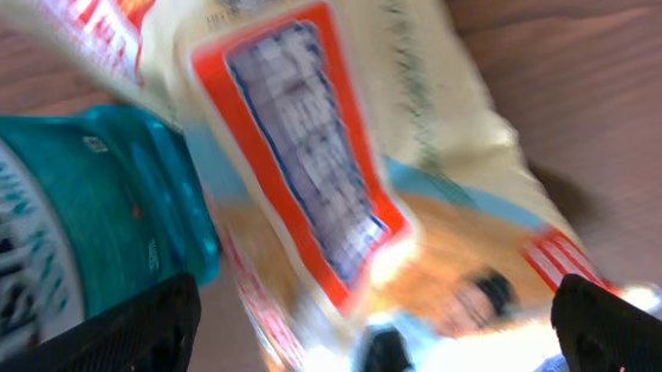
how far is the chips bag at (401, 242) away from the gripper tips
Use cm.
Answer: 2.8 centimetres
